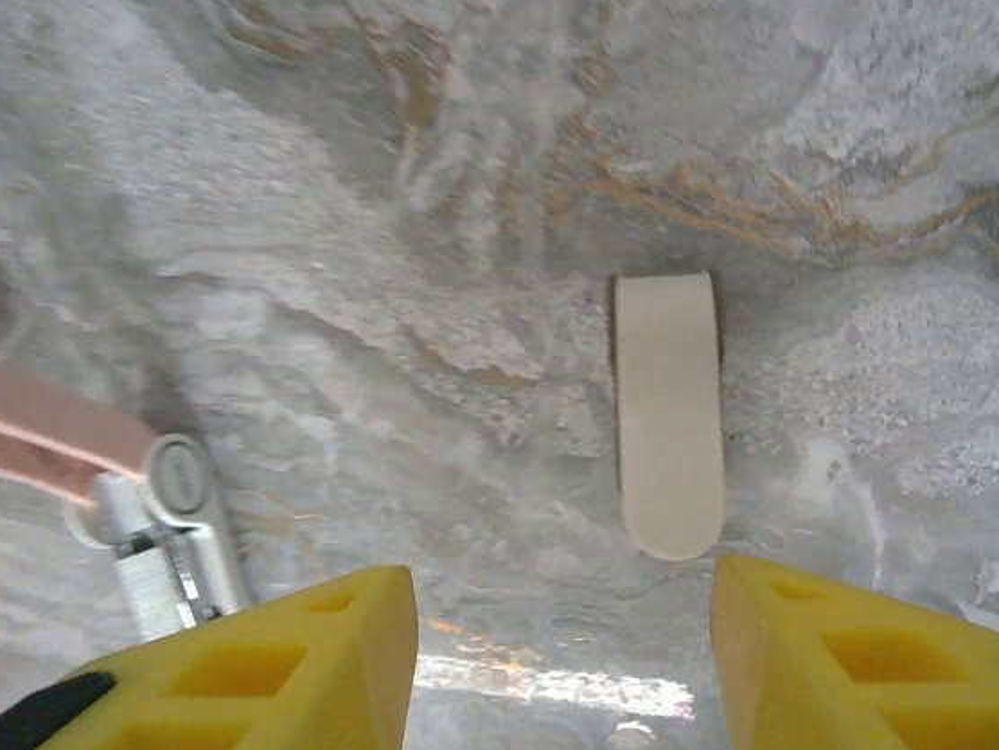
Side to side, the width of the tan stapler near (669, 412) is about 2.2 centimeters.
